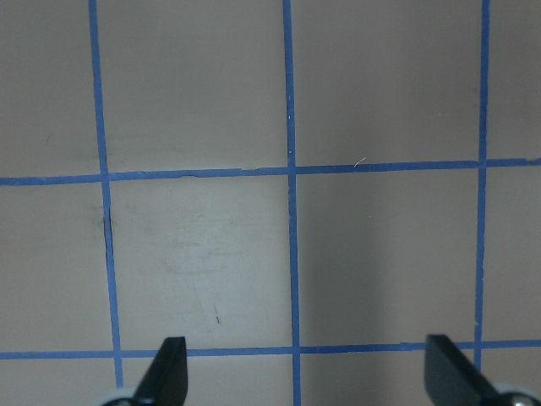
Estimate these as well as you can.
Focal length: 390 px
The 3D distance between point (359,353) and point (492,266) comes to 0.21 m.
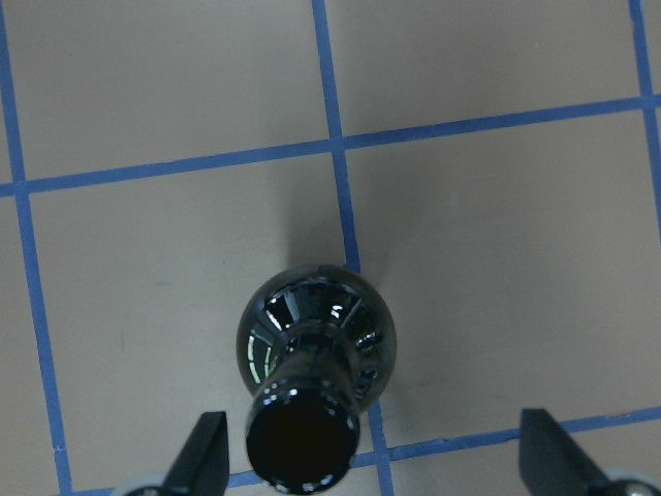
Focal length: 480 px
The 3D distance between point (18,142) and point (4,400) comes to 0.20 m.
